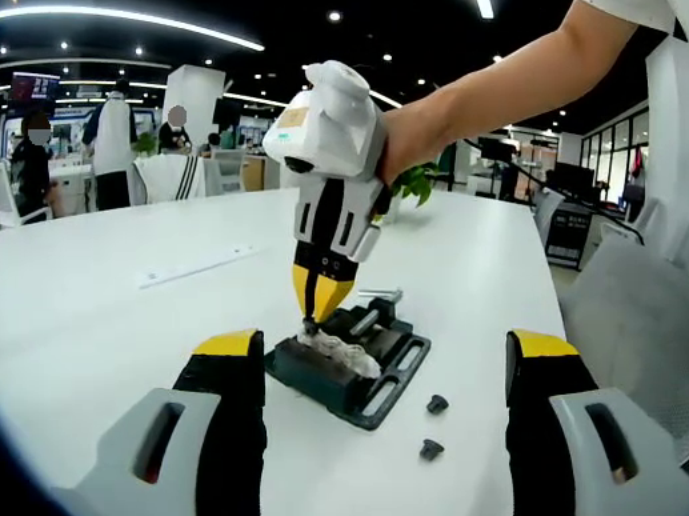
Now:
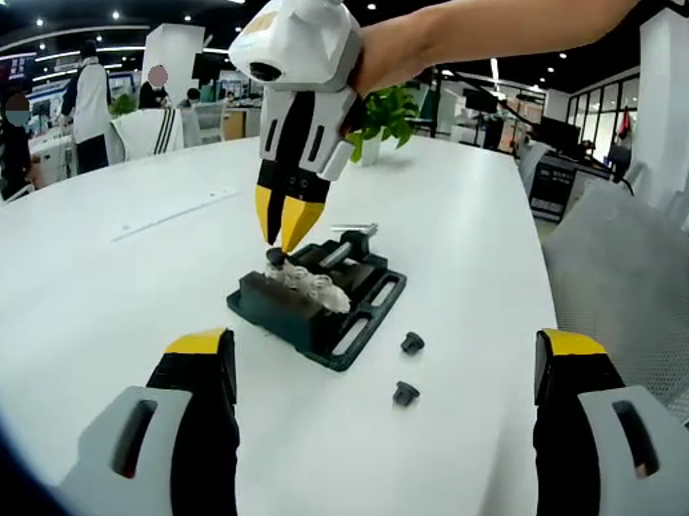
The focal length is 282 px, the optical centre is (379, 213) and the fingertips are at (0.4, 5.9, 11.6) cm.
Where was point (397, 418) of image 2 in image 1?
[422, 472]
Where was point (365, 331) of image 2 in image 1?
[393, 393]
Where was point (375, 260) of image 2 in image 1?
[401, 326]
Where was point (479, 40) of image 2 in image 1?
[489, 111]
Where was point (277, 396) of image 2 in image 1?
[309, 452]
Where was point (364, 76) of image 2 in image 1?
[390, 162]
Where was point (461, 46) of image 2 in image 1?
[475, 119]
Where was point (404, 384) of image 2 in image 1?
[430, 441]
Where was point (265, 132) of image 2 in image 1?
[299, 214]
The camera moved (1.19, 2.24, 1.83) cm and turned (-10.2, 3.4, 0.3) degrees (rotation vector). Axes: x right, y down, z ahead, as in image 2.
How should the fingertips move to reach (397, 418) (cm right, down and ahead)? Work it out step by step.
Same point in image 1: (422, 472)
Lens distortion: too large to triangulate
Depth by eye ≈ 16.3 cm
Right of the camera ≈ 1.2 cm
Down from the camera ≈ 14.8 cm
Offset = (right, down, depth) − fingertips = (1.2, 14.8, 16.3) − (0.4, 5.9, 11.6) = (0.8, 8.9, 4.7) cm
Would closing now pinch that exact spot? no
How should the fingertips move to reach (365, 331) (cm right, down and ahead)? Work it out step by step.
Same point in image 1: (393, 393)
Lens distortion: too large to triangulate
Depth by eye ≈ 23.7 cm
Right of the camera ≈ -1.3 cm
Down from the camera ≈ 10.6 cm
Offset = (right, down, depth) − fingertips = (-1.3, 10.6, 23.7) − (0.4, 5.9, 11.6) = (-1.7, 4.7, 12.1) cm
Would closing now pinch that exact spot? no
